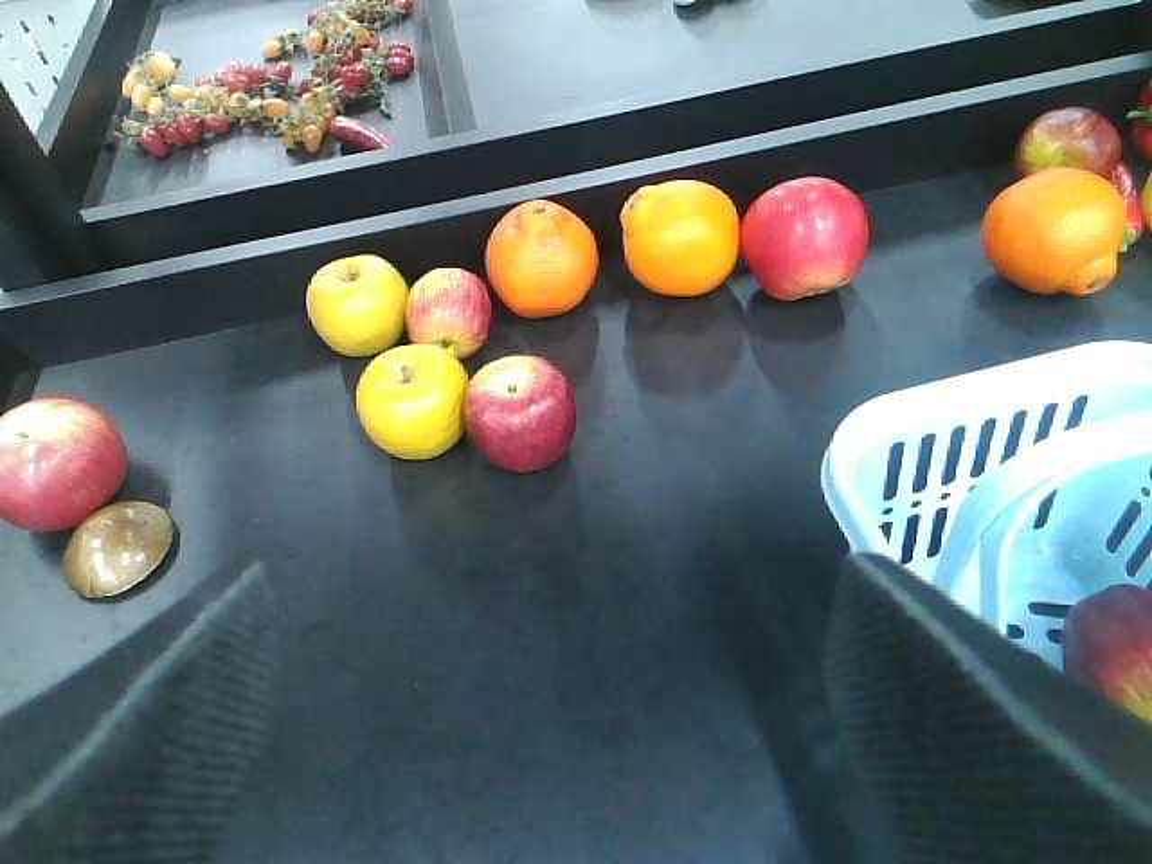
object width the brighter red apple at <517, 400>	8 cm
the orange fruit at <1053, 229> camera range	62 cm
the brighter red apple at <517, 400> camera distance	59 cm
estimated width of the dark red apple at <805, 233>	9 cm
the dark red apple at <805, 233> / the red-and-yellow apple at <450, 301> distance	27 cm
